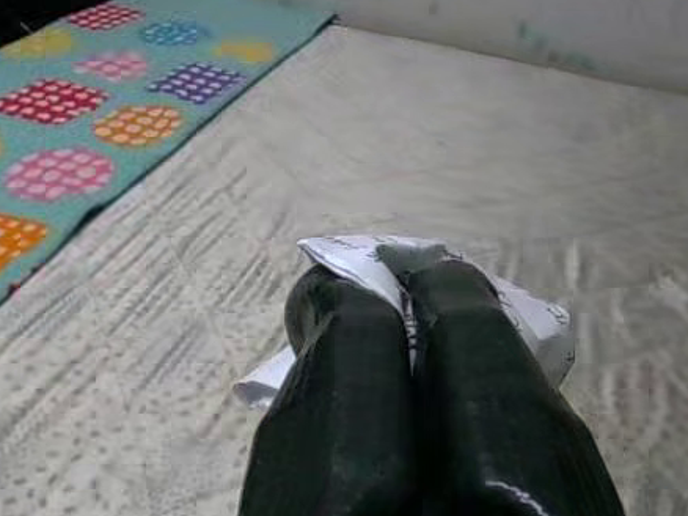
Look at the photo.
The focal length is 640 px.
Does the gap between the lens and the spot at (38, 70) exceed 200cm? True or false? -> false
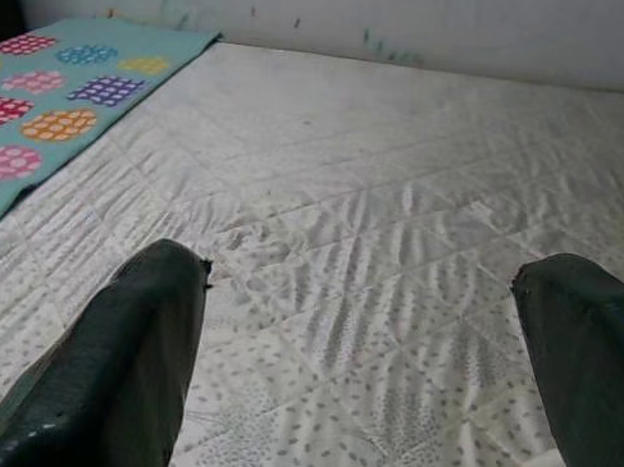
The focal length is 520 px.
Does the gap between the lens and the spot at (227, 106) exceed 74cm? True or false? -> true
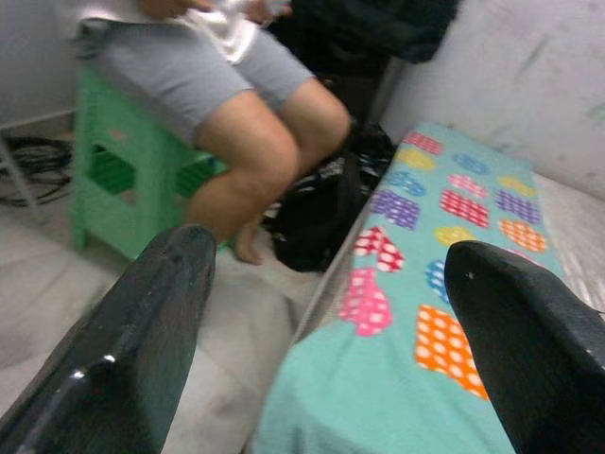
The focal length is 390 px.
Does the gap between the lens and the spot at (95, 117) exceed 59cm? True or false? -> true
